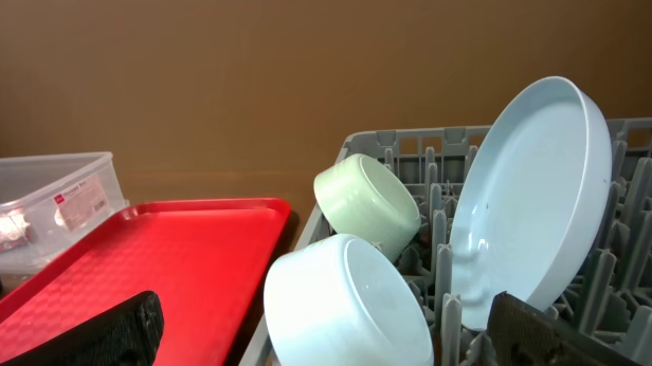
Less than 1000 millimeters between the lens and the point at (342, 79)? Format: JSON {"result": true}
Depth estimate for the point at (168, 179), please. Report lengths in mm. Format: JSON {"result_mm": 704}
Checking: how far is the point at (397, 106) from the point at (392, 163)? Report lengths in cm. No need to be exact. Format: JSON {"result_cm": 13}
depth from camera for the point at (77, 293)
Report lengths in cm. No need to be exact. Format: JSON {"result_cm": 40}
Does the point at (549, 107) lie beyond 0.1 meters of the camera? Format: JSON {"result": true}
